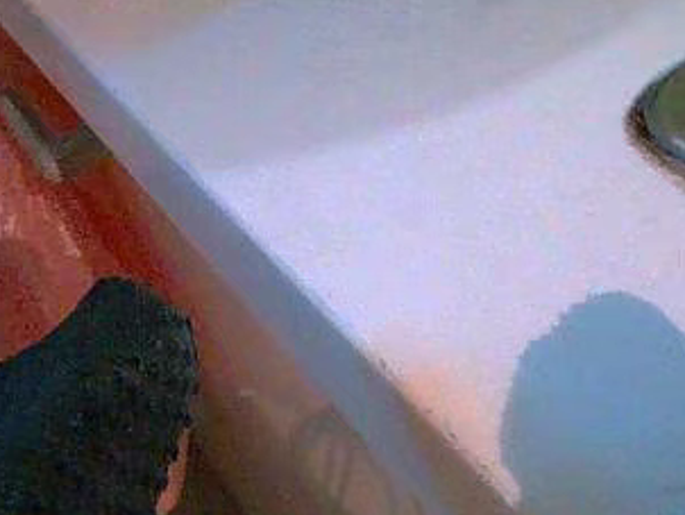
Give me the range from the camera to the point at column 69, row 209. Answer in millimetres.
409 mm
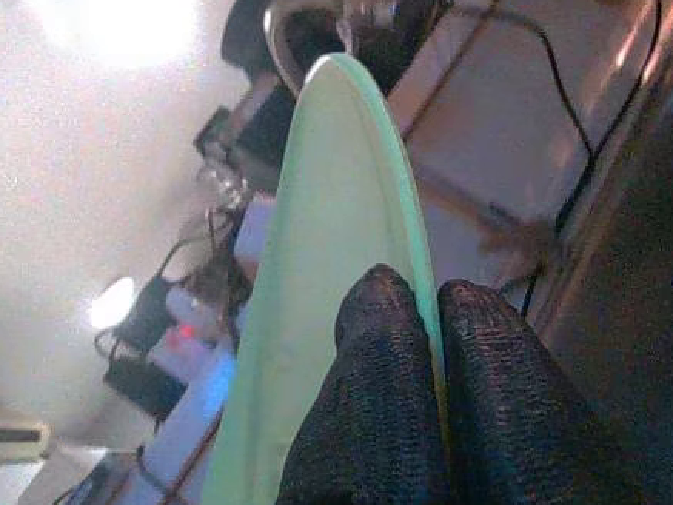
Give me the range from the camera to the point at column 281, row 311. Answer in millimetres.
221 mm
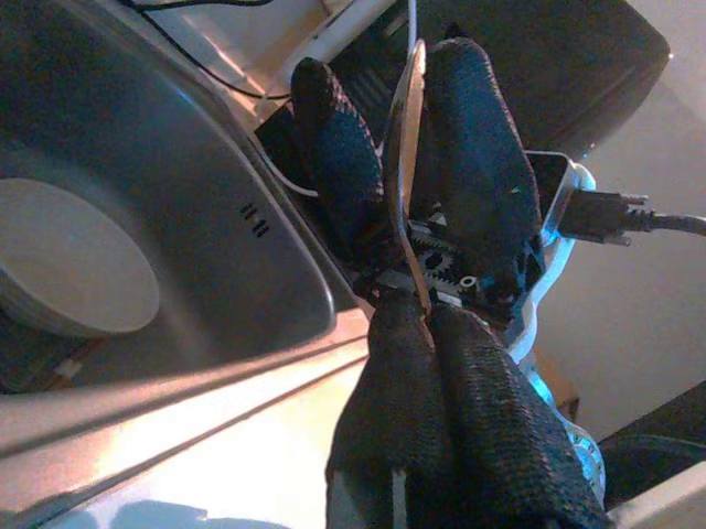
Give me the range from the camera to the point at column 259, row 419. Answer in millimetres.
229 mm
